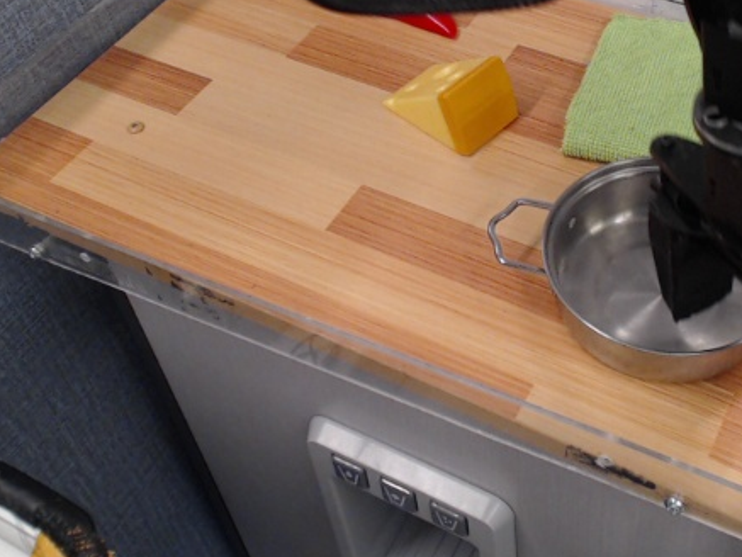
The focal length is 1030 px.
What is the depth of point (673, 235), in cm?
35.4
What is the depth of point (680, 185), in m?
0.34
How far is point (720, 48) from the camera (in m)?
0.28
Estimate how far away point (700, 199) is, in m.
0.33
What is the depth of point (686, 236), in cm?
35.5
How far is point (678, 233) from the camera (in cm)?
35.4
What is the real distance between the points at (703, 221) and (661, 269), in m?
0.03
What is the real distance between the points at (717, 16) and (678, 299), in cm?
13.8
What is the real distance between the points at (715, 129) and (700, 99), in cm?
1.4
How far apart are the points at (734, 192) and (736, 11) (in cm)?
6.0
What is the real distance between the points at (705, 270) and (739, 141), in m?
0.10
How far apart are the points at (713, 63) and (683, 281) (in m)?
0.12
